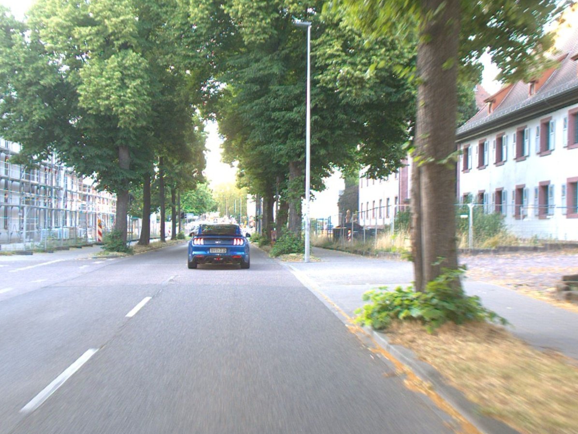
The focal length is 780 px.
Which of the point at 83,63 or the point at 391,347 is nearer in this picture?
the point at 391,347

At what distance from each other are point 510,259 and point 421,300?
1649 centimetres

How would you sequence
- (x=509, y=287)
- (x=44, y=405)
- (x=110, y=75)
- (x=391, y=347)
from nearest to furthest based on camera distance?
(x=44, y=405)
(x=391, y=347)
(x=509, y=287)
(x=110, y=75)

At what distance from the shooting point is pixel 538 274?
61.9 ft

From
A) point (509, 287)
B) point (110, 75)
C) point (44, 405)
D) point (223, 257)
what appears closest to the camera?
point (44, 405)

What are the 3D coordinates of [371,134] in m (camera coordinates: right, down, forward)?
(3.82, -3.64, 36.30)

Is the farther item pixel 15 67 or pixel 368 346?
pixel 15 67

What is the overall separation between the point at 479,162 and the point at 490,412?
4408cm

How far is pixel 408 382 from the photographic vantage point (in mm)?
7377

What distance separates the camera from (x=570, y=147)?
35615mm

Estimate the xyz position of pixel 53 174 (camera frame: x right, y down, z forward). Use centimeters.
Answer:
(-2250, -381, 7358)

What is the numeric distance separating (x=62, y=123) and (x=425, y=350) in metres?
31.8

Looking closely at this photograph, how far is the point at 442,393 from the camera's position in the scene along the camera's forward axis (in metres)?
6.89

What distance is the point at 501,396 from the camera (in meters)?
6.31

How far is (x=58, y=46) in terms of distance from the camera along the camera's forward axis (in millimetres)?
32288

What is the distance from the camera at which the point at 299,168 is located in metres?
35.0

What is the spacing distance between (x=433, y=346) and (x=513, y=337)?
41.4 inches

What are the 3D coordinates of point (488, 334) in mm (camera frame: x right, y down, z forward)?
(2326, 1302, 9233)

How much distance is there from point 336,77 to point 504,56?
44.5 feet

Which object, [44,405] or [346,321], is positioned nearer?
[44,405]

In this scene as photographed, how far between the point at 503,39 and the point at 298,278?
24.4 feet

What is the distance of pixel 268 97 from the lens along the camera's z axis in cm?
3343

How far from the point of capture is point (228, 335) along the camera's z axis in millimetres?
9998
